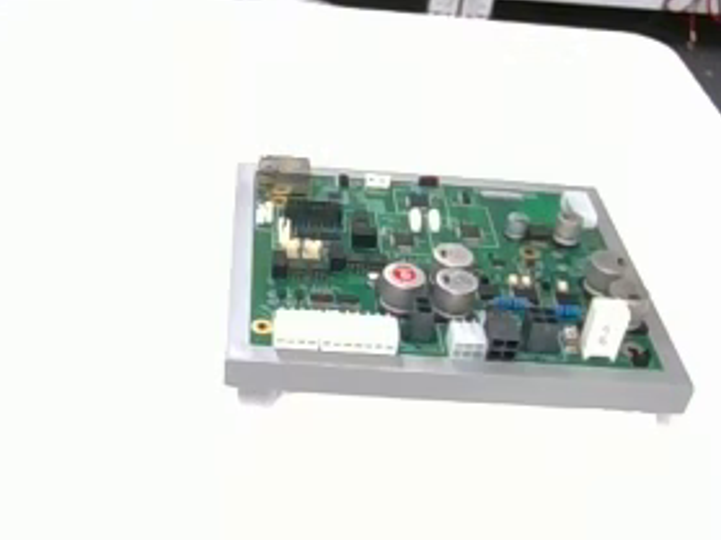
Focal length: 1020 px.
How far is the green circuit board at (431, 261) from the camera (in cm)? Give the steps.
Physical size: about 17.9 cm
Edge pixels: (254, 251), (636, 274)
Size in pixels = sqrt((636 - 254)^2 + (274 - 251)^2) = 383 px
Distance = focal length * physical size / size in pixels = 1020 * 17.9 / 383 = 47.7 cm
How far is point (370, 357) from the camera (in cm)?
42.1
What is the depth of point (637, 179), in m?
0.88
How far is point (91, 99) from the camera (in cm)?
90.5
